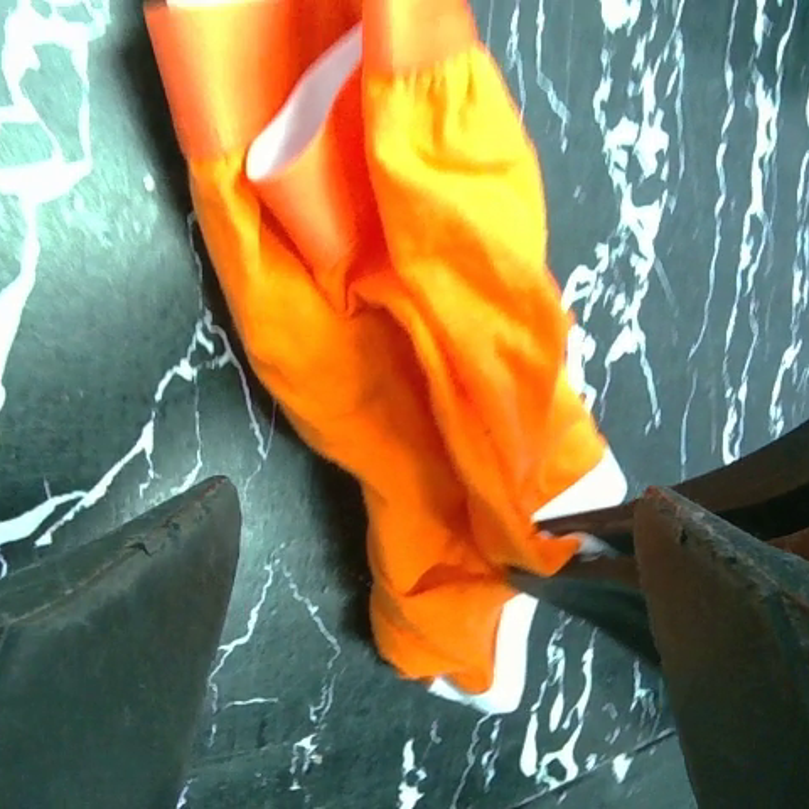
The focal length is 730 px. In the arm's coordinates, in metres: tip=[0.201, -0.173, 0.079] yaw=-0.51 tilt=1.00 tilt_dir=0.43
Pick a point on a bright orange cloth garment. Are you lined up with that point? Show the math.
Bright orange cloth garment: at (373, 206)
Where the gripper would land if lowered straight down: (267, 452)
Error right in the image ~ 0.011 m
Error up in the image ~ 0.063 m
Image right, in the arm's axes = (cos(yaw), sin(yaw)) = (cos(-0.51), sin(-0.51)) = (0.873, -0.488)
Image up, in the arm's axes = (-sin(yaw), cos(yaw)) = (0.488, 0.873)
Move = error right * image right + error up * image up = 0.011 * (0.873, -0.488) + 0.063 * (0.488, 0.873) = (0.040, 0.050) m
Goal = tip + move = (0.201, -0.173) + (0.040, 0.050) = (0.241, -0.123) m
Length of the move = sqrt(0.040**2 + 0.050**2) = 0.064 m
Lined up (within 0.02 m)? 0.064 >= 0.02, so no
